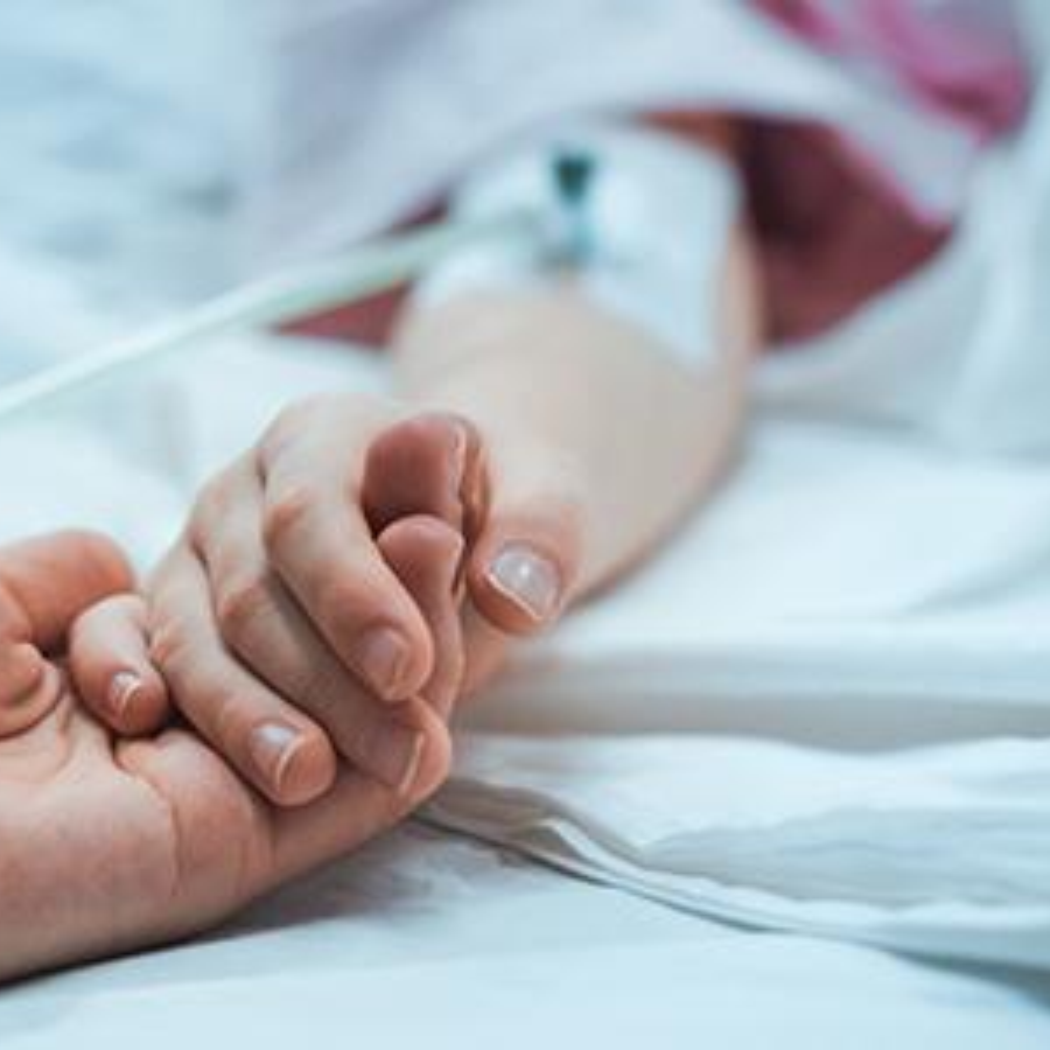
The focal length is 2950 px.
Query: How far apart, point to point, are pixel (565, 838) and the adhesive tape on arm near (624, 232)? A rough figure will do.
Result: about 23 centimetres
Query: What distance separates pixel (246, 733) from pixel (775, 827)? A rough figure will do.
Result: about 8 centimetres
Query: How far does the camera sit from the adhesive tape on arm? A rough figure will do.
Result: about 67 centimetres
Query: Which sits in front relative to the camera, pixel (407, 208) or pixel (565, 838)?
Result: pixel (565, 838)
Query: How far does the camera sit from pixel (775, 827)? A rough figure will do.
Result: about 45 centimetres
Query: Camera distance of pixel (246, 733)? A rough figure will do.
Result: about 45 centimetres
